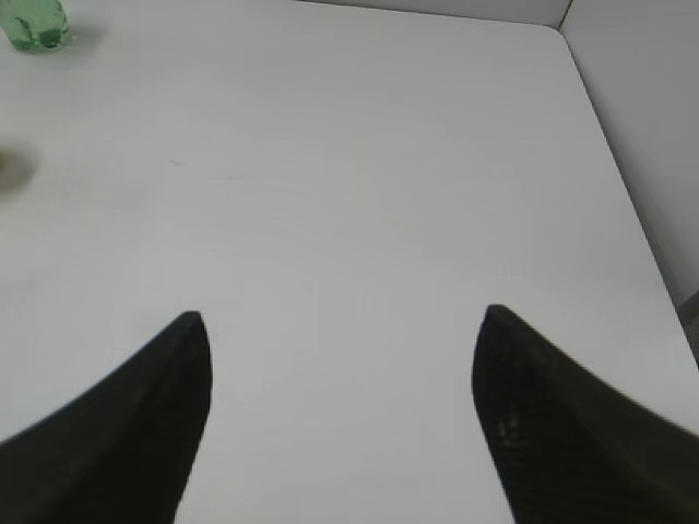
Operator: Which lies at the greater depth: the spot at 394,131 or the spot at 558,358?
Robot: The spot at 394,131.
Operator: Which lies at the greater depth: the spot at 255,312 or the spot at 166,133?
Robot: The spot at 166,133.
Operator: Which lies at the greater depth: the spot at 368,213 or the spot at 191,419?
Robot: The spot at 368,213.
